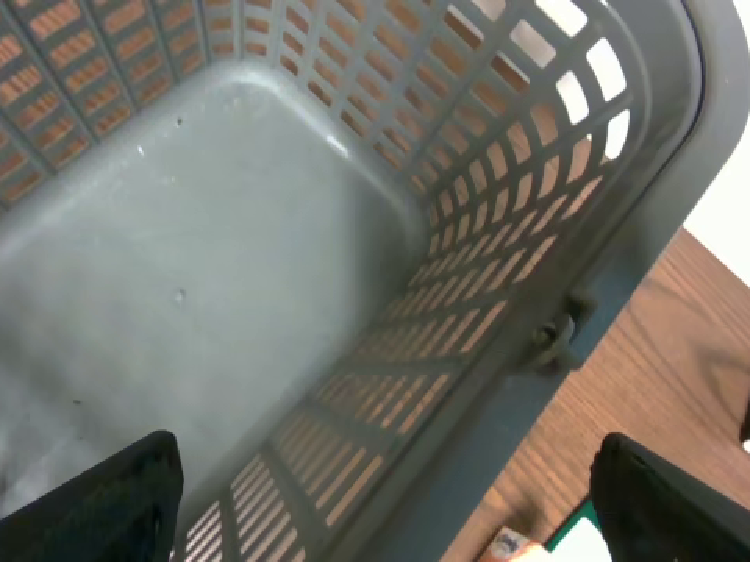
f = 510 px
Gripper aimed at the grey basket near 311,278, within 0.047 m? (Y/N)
N.
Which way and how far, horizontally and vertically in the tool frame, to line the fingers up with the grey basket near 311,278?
0.055 m left, 0.096 m down.
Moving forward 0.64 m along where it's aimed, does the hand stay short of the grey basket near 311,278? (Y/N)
N.
